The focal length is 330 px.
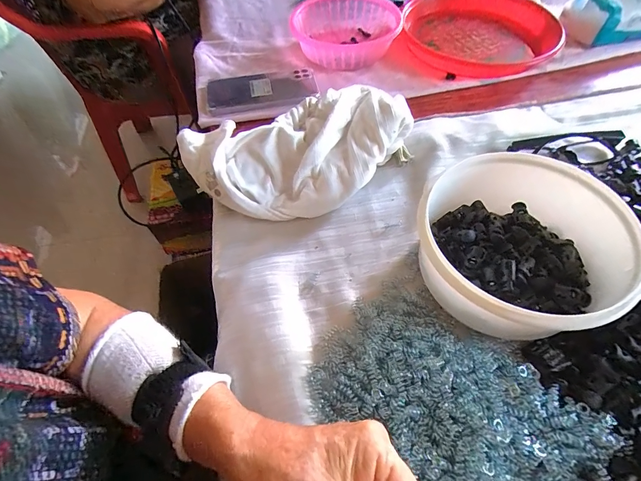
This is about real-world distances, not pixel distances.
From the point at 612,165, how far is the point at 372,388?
39.0 cm

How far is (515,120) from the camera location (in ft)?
1.445

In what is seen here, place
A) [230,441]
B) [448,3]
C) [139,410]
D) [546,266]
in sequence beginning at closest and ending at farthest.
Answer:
[230,441]
[139,410]
[546,266]
[448,3]

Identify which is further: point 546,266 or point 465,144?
point 465,144

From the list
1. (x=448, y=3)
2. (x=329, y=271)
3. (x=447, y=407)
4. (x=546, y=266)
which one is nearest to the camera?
(x=447, y=407)

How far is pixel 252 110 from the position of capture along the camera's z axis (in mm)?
522

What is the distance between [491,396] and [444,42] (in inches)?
22.29

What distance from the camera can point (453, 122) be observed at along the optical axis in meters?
0.444

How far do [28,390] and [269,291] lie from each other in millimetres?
180

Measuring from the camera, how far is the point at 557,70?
20.24 inches

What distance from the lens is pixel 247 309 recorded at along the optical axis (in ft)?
1.030

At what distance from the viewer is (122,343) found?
0.823 feet

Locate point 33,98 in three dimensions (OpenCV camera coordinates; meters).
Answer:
(-0.913, -0.453, 1.060)

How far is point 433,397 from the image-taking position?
25.4 centimetres

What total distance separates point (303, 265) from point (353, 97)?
220 mm

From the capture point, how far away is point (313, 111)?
42.0cm

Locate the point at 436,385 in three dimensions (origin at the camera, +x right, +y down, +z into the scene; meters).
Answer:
(0.089, 0.112, 0.257)

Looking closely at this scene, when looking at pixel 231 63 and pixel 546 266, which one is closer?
pixel 546 266

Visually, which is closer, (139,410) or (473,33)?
(139,410)

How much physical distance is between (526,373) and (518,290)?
0.214ft

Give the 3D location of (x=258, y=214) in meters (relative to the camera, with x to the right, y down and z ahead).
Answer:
(-0.069, -0.029, 0.374)

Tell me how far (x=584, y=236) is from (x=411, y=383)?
21.7 centimetres

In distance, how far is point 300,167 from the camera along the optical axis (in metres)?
0.379
